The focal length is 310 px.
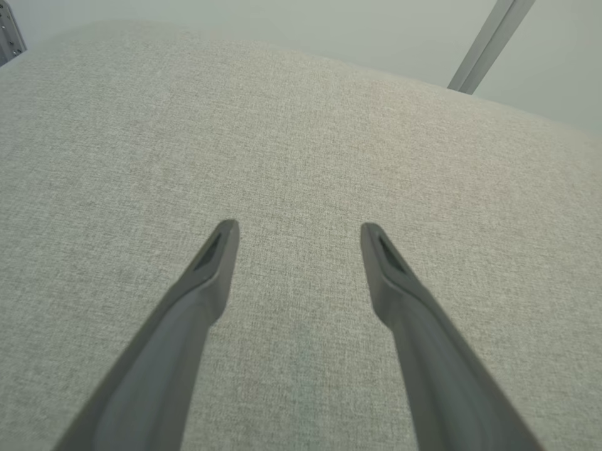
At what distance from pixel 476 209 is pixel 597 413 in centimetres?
13.2

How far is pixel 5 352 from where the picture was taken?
0.12 m

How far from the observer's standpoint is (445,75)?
614 millimetres

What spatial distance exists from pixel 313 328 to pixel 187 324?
9.0 centimetres

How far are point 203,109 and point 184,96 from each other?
0.02 meters

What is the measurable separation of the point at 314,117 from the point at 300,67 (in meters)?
0.09

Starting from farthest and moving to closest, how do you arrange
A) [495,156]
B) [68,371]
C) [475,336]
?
[495,156] → [475,336] → [68,371]

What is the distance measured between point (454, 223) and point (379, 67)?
0.50 meters

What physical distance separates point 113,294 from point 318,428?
0.11 metres

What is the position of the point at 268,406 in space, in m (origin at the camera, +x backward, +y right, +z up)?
(-0.130, -0.014, -0.077)

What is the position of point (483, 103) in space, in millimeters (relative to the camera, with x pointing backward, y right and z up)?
(-347, 207, 140)

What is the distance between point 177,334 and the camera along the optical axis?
69 millimetres

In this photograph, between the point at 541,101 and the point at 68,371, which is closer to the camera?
the point at 68,371

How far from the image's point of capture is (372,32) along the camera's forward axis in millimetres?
551

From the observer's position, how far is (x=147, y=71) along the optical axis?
25.1 cm

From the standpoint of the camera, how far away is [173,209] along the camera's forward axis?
0.561 feet

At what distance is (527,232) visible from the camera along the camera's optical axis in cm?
22.2

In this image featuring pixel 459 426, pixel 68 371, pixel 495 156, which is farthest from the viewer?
pixel 495 156

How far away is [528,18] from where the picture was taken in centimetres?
52.0

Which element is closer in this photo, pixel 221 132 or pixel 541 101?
pixel 221 132

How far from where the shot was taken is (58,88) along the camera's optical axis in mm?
218

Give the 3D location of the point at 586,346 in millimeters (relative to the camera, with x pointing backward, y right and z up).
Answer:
(-179, 166, -71)
